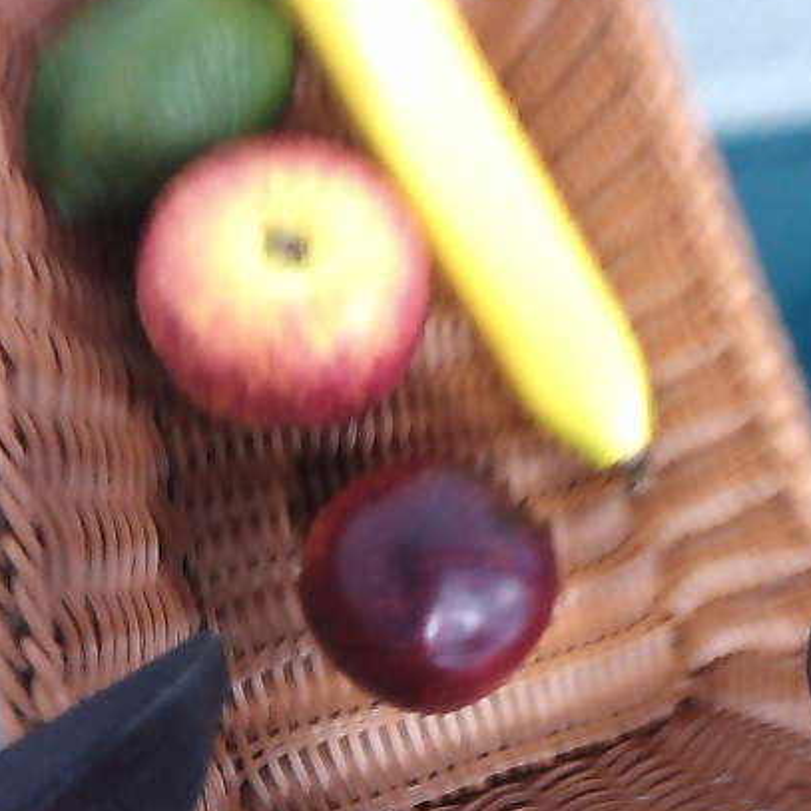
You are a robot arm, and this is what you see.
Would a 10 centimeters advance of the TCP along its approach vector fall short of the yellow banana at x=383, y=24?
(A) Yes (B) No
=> A
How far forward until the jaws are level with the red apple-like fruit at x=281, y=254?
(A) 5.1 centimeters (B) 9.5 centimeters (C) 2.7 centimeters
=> B
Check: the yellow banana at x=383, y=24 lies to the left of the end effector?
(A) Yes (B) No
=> A
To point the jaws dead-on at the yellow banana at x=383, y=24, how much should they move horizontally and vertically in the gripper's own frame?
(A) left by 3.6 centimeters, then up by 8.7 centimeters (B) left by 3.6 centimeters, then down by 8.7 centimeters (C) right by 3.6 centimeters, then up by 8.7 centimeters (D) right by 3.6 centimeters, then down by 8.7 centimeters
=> A
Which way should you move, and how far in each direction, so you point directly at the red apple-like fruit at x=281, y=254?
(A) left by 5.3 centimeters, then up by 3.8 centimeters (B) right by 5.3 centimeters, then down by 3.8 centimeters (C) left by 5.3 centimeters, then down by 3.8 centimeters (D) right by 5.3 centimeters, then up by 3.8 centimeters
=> A
